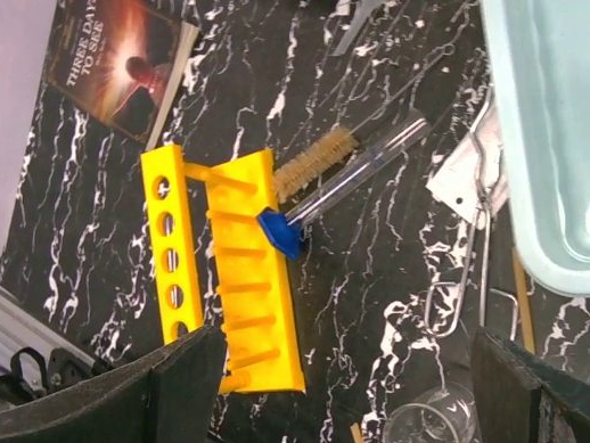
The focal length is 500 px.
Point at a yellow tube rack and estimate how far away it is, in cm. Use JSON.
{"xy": [252, 268], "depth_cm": 48.2}
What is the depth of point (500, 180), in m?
0.393
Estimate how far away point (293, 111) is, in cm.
47.6
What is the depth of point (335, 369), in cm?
46.3
